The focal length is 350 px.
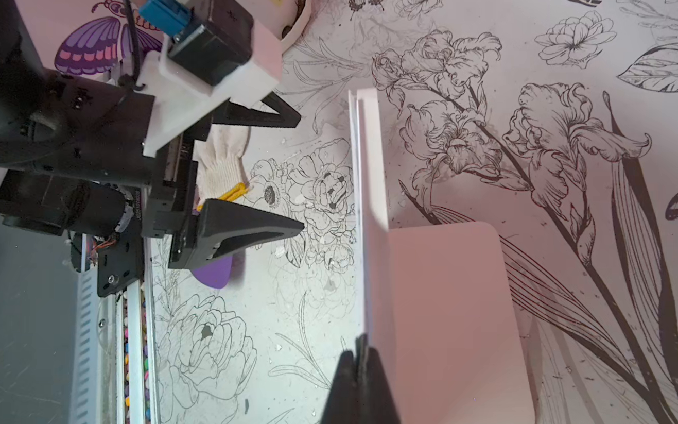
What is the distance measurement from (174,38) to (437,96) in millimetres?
269

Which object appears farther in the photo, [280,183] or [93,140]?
[280,183]

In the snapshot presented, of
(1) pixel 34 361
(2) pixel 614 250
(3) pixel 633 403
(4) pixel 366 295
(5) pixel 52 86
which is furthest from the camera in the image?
(1) pixel 34 361

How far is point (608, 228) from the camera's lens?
0.26 metres

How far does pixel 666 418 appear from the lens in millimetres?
228

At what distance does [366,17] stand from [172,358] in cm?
44.2

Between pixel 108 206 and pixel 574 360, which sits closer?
pixel 574 360

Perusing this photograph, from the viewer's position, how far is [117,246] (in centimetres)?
48.9

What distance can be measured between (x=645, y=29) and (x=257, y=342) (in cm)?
45.9

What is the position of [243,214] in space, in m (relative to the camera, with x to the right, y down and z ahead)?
(-0.058, 0.000, 0.220)

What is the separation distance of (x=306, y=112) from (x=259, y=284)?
197 mm

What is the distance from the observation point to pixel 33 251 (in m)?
0.58

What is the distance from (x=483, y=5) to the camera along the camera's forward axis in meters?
0.36

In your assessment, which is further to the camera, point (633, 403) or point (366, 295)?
point (633, 403)

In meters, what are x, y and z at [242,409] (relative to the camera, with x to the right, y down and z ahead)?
(-0.091, 0.175, 0.360)

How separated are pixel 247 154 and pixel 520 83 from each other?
324mm

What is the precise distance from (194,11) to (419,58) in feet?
0.92

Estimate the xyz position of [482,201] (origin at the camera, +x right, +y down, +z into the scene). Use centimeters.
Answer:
(13.1, -1.0, 30.9)

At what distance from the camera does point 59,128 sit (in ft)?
0.62

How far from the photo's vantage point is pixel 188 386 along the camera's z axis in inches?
15.49

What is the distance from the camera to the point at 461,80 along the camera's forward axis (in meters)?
0.35

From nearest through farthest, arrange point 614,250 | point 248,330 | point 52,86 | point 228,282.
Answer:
point 52,86 → point 614,250 → point 248,330 → point 228,282

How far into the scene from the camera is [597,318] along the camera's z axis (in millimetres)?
255
